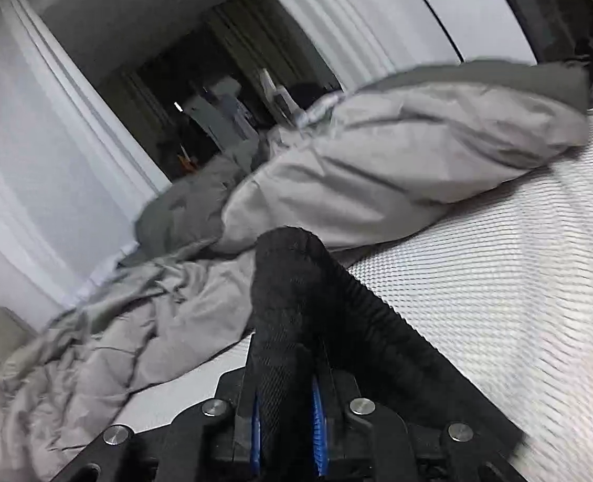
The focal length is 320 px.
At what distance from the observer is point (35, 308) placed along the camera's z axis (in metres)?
1.636

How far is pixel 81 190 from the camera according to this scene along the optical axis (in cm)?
167.3

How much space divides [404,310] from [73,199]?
201.3 cm

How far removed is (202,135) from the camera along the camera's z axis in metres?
3.483

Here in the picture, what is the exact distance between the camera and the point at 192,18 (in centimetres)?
339.4

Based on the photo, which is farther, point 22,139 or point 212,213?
point 22,139

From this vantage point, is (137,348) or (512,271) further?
(137,348)

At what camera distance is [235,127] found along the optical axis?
3.452 meters

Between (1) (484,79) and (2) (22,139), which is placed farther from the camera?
(2) (22,139)

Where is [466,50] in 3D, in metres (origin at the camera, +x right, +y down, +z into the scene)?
(0.904, -1.025, 1.345)

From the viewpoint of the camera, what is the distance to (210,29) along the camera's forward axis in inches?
139.47

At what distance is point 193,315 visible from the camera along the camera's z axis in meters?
0.618

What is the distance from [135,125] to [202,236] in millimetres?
3263

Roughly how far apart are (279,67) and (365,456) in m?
4.453

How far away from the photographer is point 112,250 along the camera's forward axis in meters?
1.821

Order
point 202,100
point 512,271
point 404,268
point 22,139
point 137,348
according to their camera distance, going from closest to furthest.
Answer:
point 512,271
point 404,268
point 137,348
point 22,139
point 202,100

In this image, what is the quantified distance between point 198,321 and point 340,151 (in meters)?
0.413

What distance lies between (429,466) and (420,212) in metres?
0.442

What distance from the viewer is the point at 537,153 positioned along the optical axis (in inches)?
13.40

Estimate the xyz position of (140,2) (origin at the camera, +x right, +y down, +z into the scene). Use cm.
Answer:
(-155.9, -253.0, 242.7)

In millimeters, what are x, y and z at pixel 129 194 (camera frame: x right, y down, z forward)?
(-921, -275, 1634)

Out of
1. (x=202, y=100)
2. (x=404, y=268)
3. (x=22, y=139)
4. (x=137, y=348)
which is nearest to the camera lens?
(x=404, y=268)

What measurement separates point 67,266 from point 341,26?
2.188 m
